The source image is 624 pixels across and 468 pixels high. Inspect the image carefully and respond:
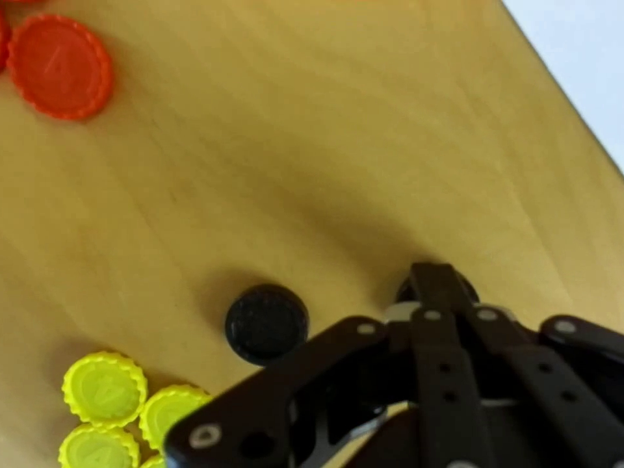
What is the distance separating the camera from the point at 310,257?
176 mm

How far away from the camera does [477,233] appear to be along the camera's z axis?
0.167 metres

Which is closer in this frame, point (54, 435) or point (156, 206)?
point (156, 206)

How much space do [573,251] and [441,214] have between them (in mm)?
50

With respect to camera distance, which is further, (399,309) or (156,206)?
(156,206)

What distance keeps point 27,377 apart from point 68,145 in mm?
97

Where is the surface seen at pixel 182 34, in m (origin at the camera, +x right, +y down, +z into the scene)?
(-0.042, -0.065, 0.160)

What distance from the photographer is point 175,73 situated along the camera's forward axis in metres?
0.163

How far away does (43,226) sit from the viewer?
0.183 meters

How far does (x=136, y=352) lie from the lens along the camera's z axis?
193 mm

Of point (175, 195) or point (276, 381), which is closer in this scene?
point (276, 381)

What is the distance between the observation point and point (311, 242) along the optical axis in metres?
0.174

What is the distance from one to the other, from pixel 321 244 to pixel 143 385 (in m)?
0.089

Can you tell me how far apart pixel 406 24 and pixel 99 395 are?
178 mm

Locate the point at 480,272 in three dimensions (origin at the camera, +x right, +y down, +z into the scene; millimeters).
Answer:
(62, 14, 171)

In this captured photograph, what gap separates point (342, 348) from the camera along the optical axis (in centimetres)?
11.2

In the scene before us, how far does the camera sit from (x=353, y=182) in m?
0.167

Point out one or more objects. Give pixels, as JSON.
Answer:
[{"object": "black disc", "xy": [469, 289]}]
